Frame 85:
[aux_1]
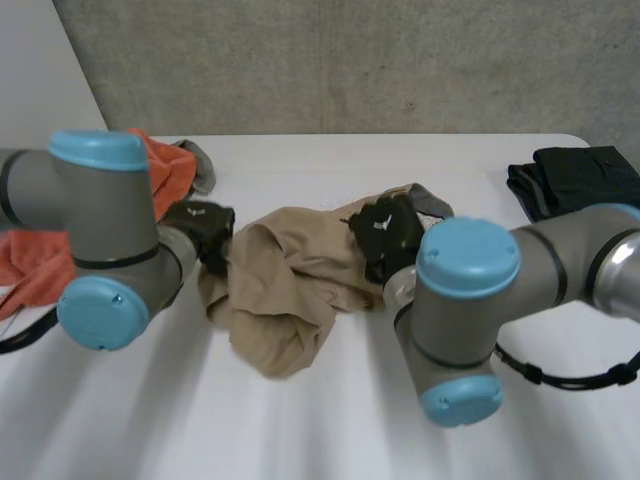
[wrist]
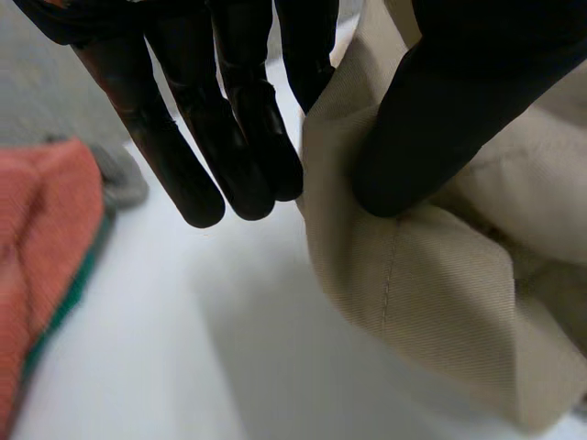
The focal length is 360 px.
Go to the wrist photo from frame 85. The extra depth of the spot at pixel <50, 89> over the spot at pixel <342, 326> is 29.4 cm.
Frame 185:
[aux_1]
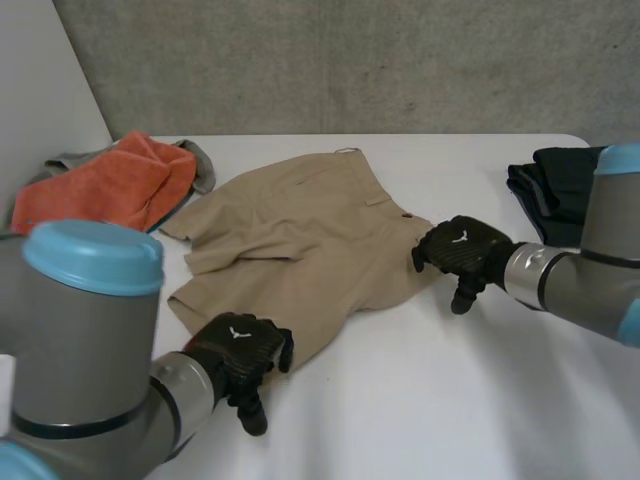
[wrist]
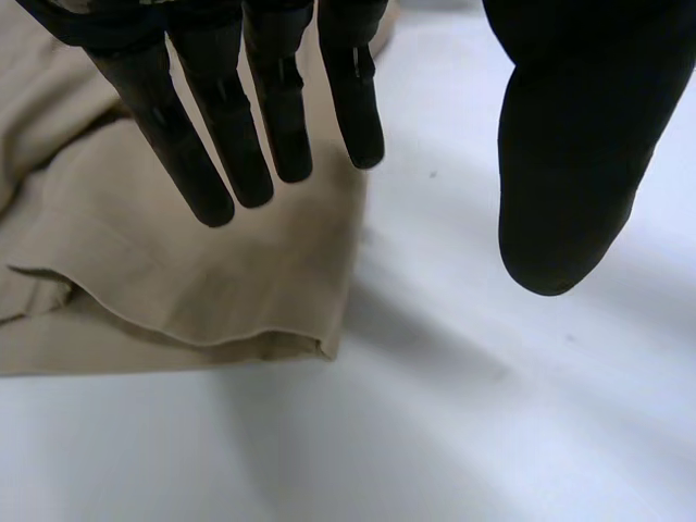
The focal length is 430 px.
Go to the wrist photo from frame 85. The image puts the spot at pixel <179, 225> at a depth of 29.5 cm.
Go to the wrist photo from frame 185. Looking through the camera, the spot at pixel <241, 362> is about 21.1 cm away.
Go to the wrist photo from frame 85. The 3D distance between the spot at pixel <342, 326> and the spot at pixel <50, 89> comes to 53.8 cm.
